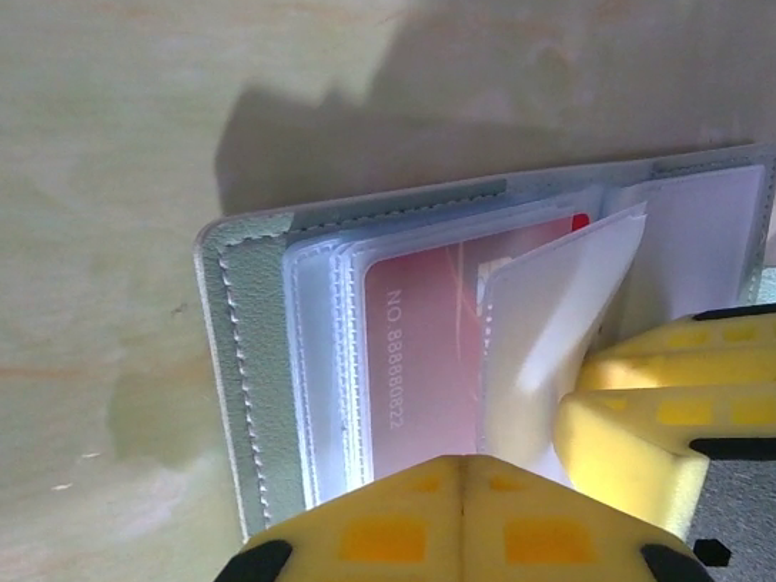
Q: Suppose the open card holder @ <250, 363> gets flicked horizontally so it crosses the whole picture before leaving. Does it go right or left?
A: right
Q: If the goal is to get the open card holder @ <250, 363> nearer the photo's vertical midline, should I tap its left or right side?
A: left
